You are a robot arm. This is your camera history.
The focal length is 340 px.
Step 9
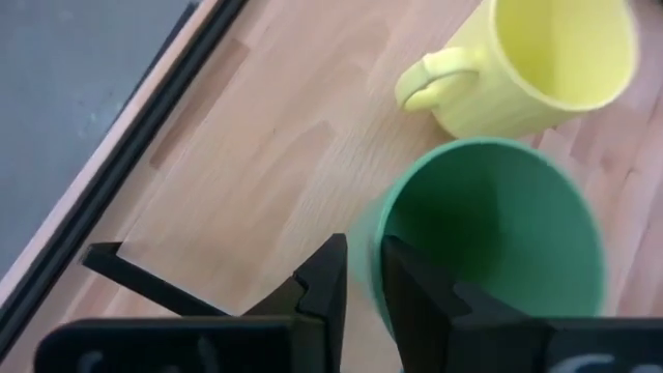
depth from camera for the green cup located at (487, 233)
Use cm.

It's roughly 15.9 centimetres from the lens.

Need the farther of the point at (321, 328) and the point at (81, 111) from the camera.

It would be the point at (81, 111).

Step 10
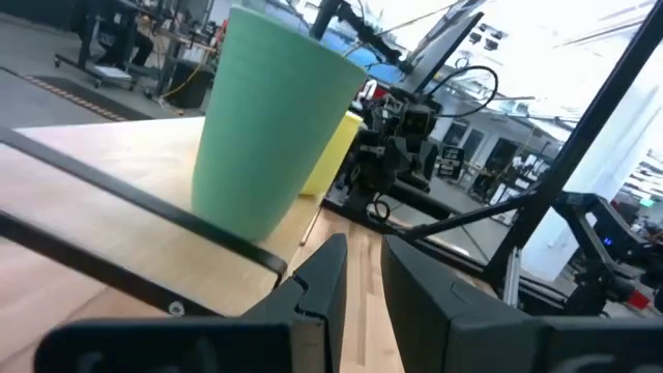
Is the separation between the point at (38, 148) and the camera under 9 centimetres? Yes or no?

no

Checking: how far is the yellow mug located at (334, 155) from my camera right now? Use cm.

The camera is 32.8 centimetres from the yellow mug located at (334, 155).

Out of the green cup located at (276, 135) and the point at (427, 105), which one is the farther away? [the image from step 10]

The point at (427, 105) is further.

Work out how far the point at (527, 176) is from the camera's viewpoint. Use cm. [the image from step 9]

13.0 centimetres.

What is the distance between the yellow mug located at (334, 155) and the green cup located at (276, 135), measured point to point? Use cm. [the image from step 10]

roughly 14.5 centimetres

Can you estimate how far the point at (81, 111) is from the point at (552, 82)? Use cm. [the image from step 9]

I'd say 119.4 centimetres.

